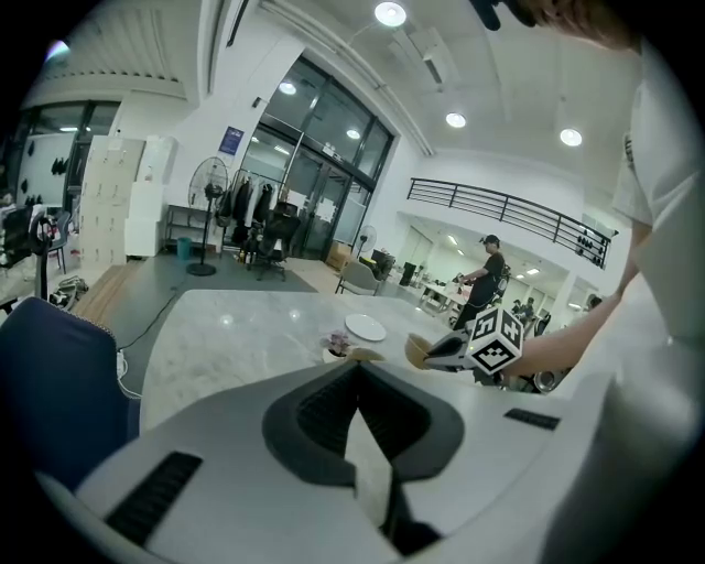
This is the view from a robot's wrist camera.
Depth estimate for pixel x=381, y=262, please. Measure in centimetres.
It's about 463.5cm away.

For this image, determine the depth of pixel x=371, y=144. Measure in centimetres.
389.4cm, roughly.

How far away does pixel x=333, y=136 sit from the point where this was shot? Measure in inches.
Around 124.6in.

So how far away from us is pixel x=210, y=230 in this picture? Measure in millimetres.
Pixel x=210, y=230 sits about 2207mm away.

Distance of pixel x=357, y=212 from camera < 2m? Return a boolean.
False

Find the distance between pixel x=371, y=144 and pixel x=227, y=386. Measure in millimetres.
I get 5495mm.

